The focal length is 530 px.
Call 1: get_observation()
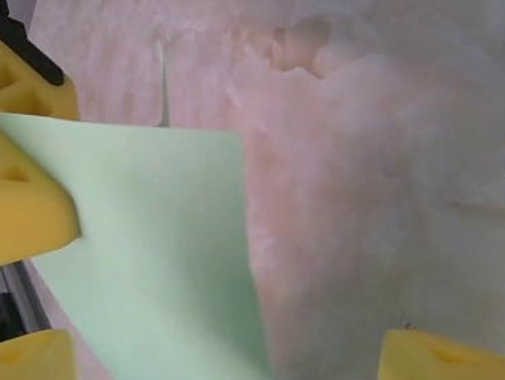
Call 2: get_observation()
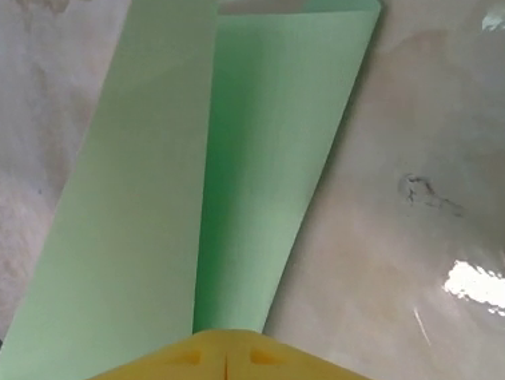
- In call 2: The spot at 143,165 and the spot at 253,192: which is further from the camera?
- the spot at 253,192
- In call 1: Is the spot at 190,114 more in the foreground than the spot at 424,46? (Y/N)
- N
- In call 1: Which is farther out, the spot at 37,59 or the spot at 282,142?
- the spot at 282,142
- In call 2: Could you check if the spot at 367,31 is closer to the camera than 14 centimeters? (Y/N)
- Y
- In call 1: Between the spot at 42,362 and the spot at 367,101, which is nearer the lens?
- the spot at 42,362
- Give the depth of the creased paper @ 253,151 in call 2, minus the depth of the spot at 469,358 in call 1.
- 4.7 centimeters
